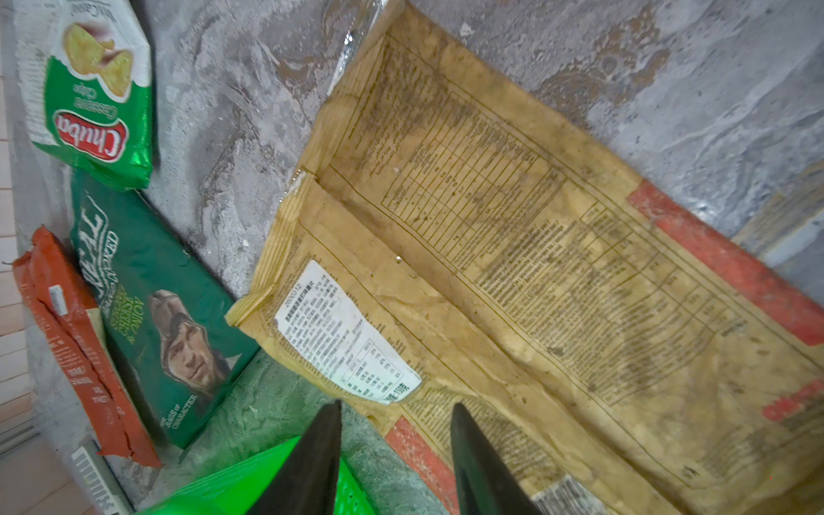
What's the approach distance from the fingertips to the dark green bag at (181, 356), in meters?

~0.142 meters

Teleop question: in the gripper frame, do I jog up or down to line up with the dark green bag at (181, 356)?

Down

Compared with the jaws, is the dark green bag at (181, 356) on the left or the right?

Left

